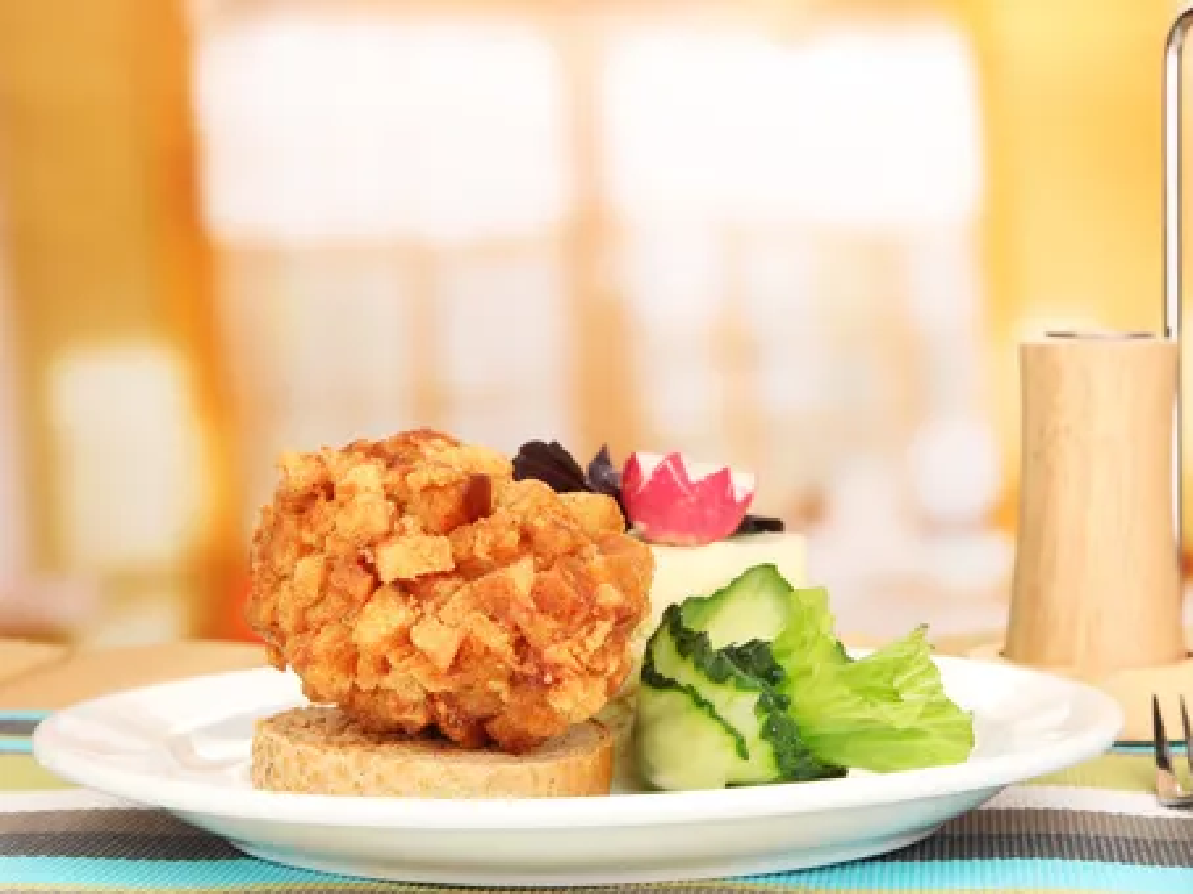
**Which one is physically bigger: the wooden salt shaker @ x=1097, y=506, or the white plate @ x=555, y=832?**
white plate

**How wide do my fingers need to spread to hold the wooden salt shaker @ x=1097, y=506? [m]**
0.043

**Work out how far the wooden salt shaker @ x=1097, y=506 is from the camera's viewpoint. [m]**
1.026

**how long is the toasted bread slice @ x=421, y=761
[m]**
0.079

**How much distance separates the camera from the toasted bread slice @ x=421, y=761? [m]**
0.794

**Estimate how far from the lens the white plate @ x=555, y=832 is. [m]**
0.758

